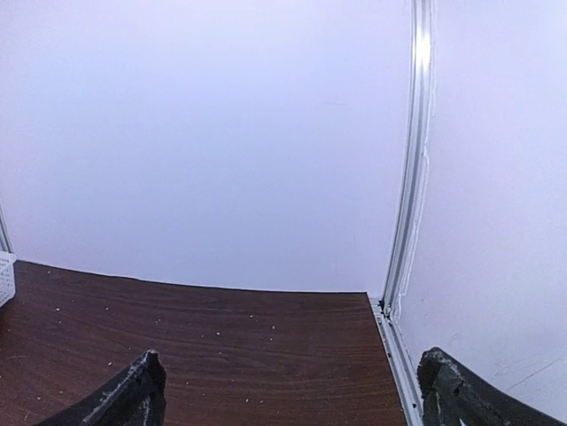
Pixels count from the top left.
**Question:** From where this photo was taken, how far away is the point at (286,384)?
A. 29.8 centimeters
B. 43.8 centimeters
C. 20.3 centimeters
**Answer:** B

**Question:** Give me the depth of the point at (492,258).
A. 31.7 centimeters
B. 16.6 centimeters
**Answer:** A

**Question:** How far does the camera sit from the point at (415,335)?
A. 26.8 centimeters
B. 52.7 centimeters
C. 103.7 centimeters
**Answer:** B

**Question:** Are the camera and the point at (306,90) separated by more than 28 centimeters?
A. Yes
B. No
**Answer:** A

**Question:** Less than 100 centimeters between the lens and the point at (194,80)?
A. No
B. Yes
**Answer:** B

